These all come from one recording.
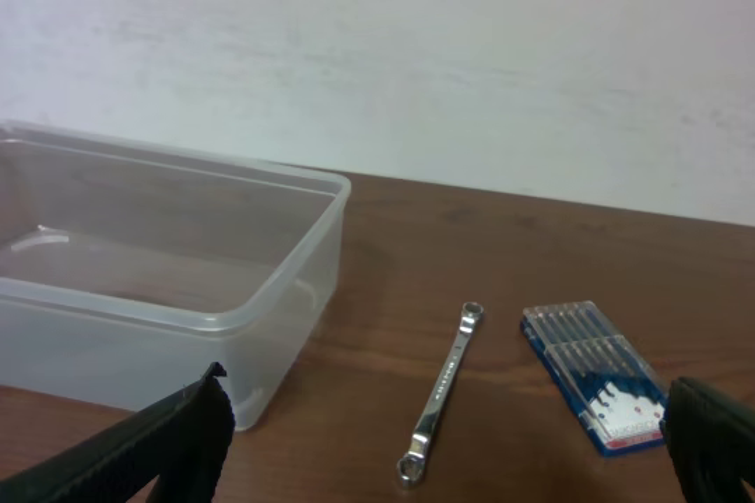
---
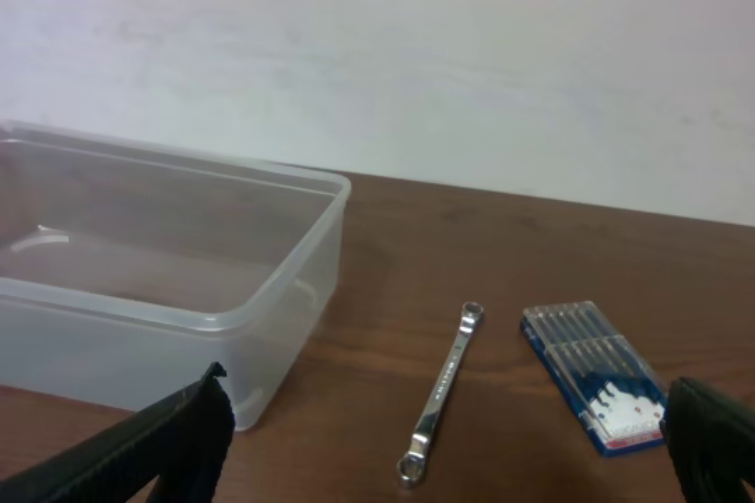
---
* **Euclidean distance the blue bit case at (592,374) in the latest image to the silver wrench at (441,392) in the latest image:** 4.5in.
